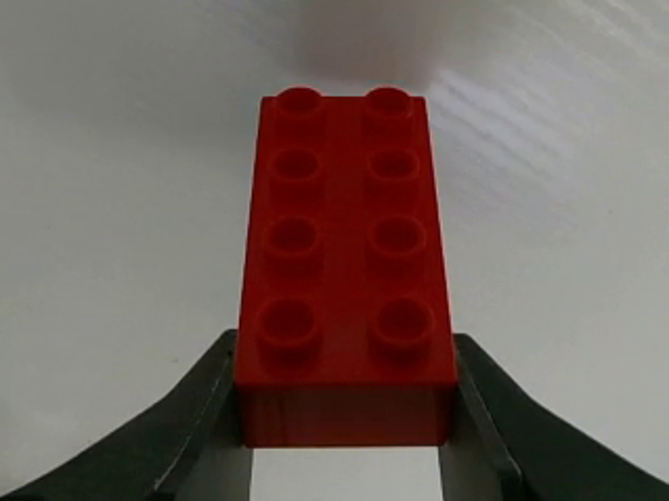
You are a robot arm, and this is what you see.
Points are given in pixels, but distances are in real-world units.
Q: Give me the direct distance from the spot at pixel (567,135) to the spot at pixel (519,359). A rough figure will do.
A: ~7 centimetres
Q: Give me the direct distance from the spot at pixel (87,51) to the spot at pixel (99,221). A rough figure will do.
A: ~5 centimetres
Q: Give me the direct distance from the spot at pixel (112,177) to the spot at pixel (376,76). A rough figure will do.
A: ~7 centimetres
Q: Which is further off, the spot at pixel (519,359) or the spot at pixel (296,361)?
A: the spot at pixel (519,359)
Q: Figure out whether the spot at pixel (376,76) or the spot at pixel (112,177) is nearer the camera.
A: the spot at pixel (376,76)
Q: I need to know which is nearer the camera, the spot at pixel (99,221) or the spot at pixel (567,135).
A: the spot at pixel (567,135)
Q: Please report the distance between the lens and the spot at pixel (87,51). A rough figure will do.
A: ~18 centimetres
